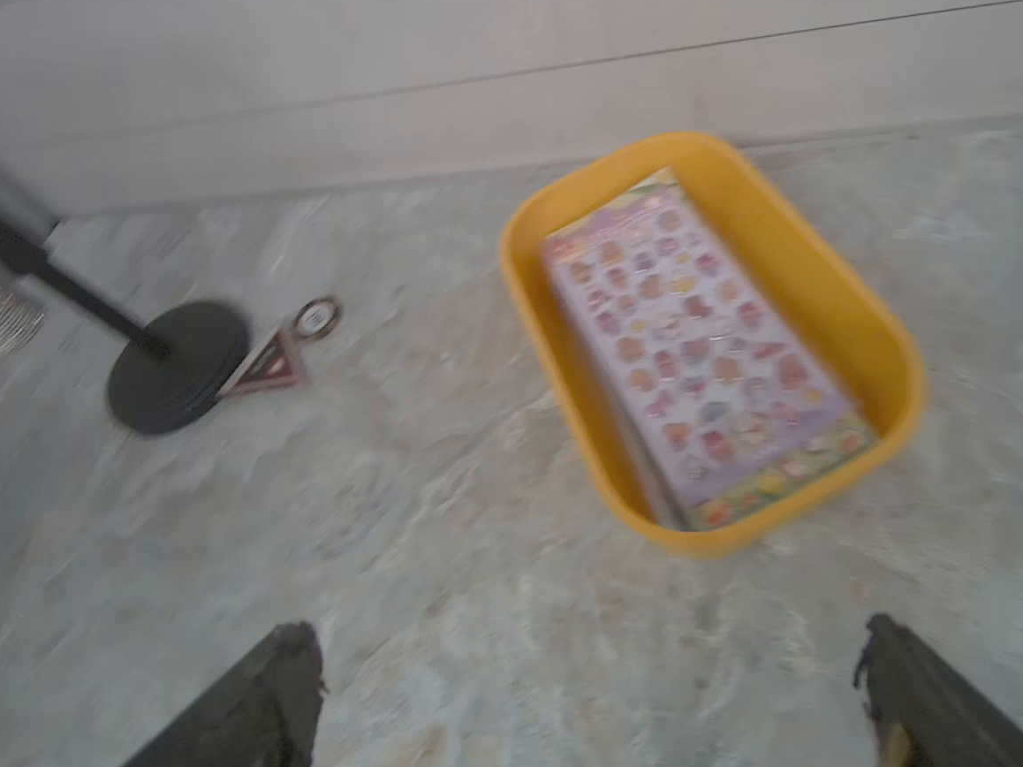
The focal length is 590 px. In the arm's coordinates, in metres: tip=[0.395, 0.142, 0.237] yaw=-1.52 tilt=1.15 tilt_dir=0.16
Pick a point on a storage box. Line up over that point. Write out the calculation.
Storage box: pixel (808, 242)
Spot straight below the gripper: (703, 755)
Error right in the image ≈ 0.089 m
Error up in the image ≈ 0.217 m
Image right, in the arm's axes = (cos(yaw), sin(yaw)) = (cos(-1.52), sin(-1.52)) = (0.051, -0.999)
Image up, in the arm's axes = (-sin(yaw), cos(yaw)) = (0.999, 0.051)
Move = error right × image right + error up × image up = 0.089 × (0.051, -0.999) + 0.217 × (0.999, 0.051) = (0.221, -0.078) m
Target = tip + move = (0.395, 0.142) + (0.221, -0.078) = (0.616, 0.064) m
Length of the move = √(0.221² + (-0.078)²) = 0.234 m
Lined up before moving (within 0.02 m)? 0.234 ≥ 0.02, so no
